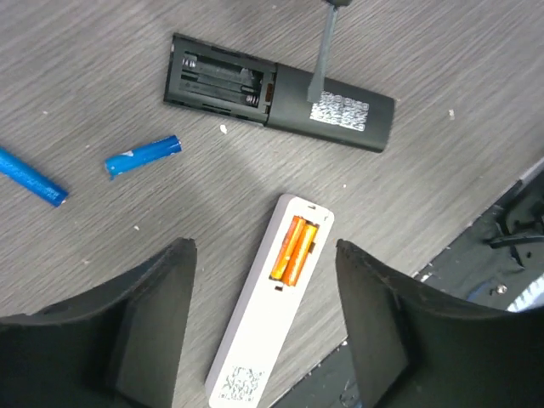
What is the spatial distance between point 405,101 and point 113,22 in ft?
0.65

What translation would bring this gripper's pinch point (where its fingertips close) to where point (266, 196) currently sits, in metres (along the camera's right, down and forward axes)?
(-0.001, -0.024, 0.075)

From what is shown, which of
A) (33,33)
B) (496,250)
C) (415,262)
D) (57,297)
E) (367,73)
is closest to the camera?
(33,33)

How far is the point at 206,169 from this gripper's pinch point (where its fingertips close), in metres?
0.08

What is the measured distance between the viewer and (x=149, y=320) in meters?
0.09

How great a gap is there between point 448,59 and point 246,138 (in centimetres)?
17.4

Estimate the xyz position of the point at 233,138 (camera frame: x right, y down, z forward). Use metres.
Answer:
(-0.025, -0.043, 0.210)

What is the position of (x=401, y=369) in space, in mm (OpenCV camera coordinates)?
(30, 38, 77)

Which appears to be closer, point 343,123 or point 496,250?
point 343,123

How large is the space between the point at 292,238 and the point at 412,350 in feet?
0.48

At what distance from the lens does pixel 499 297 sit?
318 millimetres

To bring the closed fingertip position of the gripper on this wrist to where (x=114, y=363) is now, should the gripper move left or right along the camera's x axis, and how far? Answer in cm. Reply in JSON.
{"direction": "left", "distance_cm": 3.1}

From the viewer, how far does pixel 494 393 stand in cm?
5.1

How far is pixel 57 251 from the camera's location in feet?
0.61

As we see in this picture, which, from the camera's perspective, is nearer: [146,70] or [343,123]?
[146,70]

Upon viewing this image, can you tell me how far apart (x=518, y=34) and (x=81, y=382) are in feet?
1.20

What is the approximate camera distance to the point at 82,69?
176 mm

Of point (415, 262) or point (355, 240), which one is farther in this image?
point (415, 262)

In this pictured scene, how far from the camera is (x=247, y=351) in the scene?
218 millimetres

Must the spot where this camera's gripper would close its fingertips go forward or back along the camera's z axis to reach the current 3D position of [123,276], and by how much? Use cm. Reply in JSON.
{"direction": "back", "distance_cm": 5.1}

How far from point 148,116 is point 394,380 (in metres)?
0.18

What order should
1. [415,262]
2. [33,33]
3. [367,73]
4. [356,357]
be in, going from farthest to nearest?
[415,262], [367,73], [33,33], [356,357]

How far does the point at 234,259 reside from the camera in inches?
8.83

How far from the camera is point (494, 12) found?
263 mm

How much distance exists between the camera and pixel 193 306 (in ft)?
0.72

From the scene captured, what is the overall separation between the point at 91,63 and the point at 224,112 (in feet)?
0.25

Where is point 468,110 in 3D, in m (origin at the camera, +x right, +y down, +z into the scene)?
(0.160, -0.078, 0.271)
